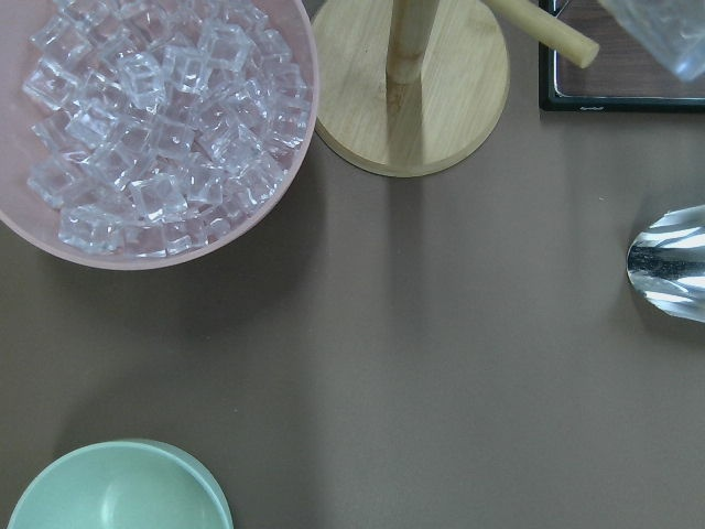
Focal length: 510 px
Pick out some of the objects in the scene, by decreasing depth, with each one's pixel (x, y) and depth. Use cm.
1. black and brown tray: [624, 76], 36.5 cm
2. light green bowl: [127, 484], 35.6 cm
3. metal scoop: [666, 260], 34.9 cm
4. clear plastic ice cube: [173, 140], 32.6 cm
5. clear plastic ice cube: [93, 125], 31.9 cm
6. clear plastic ice cube: [49, 85], 31.8 cm
7. clear plastic ice cube: [140, 75], 31.6 cm
8. clear plastic ice cube: [187, 69], 31.4 cm
9. clear plastic ice cube: [60, 41], 31.3 cm
10. clear plastic ice cube: [228, 46], 31.0 cm
11. clear plastic ice cube: [159, 196], 30.4 cm
12. clear plastic ice cube: [50, 179], 30.4 cm
13. clear plastic ice cube: [203, 184], 30.3 cm
14. clear plastic ice cube: [177, 237], 30.0 cm
15. clear plastic ice cube: [149, 240], 29.5 cm
16. clear plastic ice cube: [87, 228], 28.7 cm
17. pink bowl: [21, 209], 28.2 cm

